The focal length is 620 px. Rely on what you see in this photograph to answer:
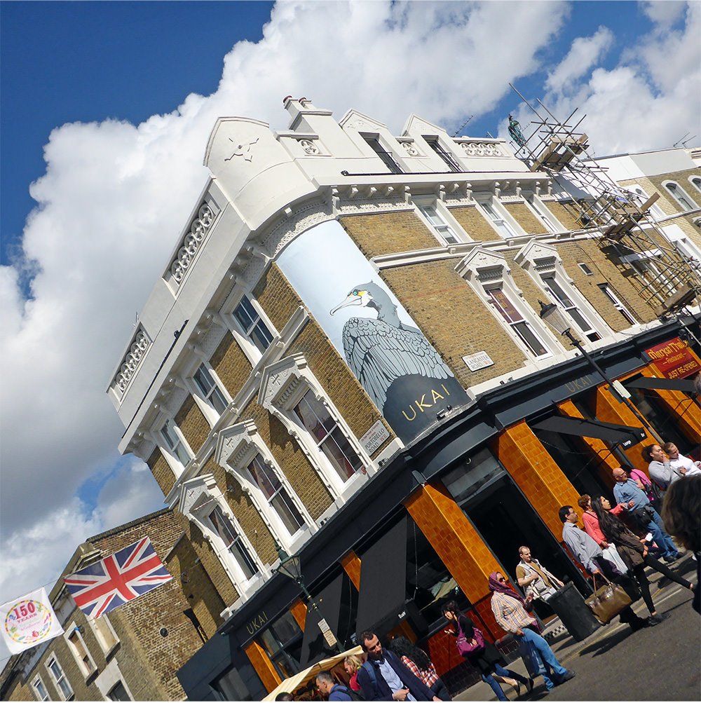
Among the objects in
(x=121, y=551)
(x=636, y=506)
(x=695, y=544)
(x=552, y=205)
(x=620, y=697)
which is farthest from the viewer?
(x=552, y=205)

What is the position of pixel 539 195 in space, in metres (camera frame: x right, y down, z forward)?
(7.84, -6.49, 25.62)

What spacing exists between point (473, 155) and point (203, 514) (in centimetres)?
1688

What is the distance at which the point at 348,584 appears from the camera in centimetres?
1648

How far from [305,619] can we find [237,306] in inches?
369

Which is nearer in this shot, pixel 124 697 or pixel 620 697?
pixel 620 697

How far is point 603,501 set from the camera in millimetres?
10922

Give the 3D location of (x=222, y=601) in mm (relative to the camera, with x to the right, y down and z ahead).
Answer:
(-4464, 8708, 21547)

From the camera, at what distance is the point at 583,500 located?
10.9 metres

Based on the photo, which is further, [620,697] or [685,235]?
[685,235]

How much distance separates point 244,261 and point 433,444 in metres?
7.93

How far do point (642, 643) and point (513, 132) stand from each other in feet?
83.1

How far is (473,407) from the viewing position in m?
15.3

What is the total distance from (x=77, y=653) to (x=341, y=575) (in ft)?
51.9

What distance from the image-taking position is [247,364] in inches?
752

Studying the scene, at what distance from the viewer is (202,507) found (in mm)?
20812

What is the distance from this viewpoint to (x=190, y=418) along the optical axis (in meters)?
21.4

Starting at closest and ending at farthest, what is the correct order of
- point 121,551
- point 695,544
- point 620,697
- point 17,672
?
point 695,544, point 620,697, point 121,551, point 17,672

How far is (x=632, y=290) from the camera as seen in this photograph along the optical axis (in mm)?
24156

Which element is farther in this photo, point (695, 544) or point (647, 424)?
point (647, 424)

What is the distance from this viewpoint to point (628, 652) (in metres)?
8.55

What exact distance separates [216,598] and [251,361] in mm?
9084

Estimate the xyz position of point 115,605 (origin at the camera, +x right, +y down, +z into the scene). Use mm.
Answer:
(-6528, 7063, 17141)
